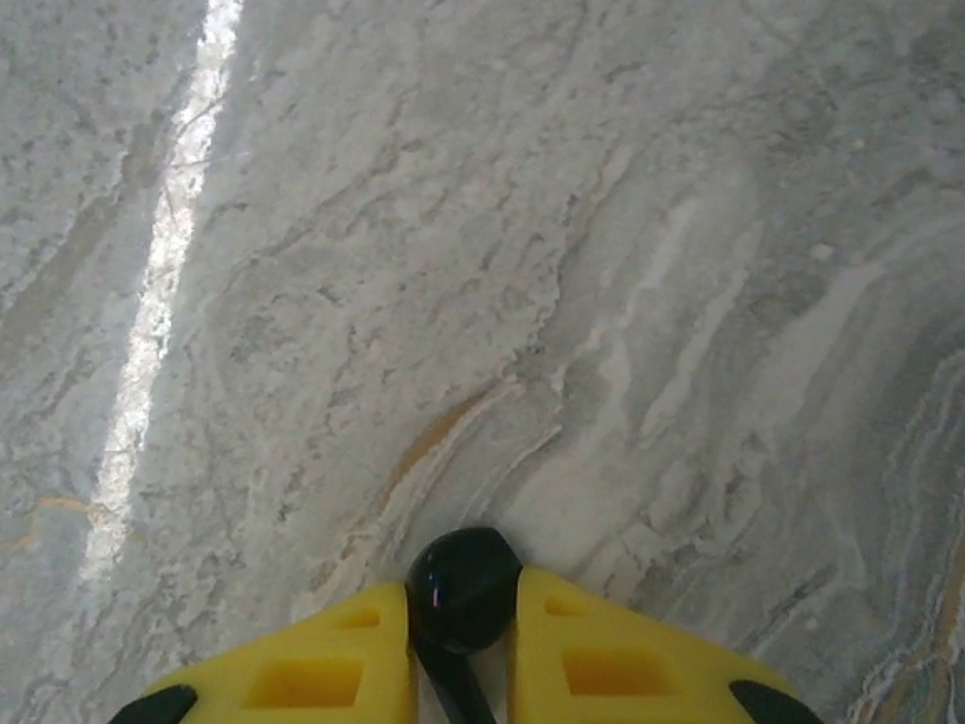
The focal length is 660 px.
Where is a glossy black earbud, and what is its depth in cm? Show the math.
Position in the image: (464, 575)
Edge pixels: (445, 710), (471, 528)
Span in pixels = sqrt((471 - 445)**2 + (710 - 528)**2) = 184 px
Actual span ~ 2.7 cm
Distance from the camera = focal length * actual span / span in pixels = 660 * 2.7 / 184 = 9.7 cm
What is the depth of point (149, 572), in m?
0.097
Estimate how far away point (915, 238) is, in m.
0.088
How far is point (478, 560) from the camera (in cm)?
8.9
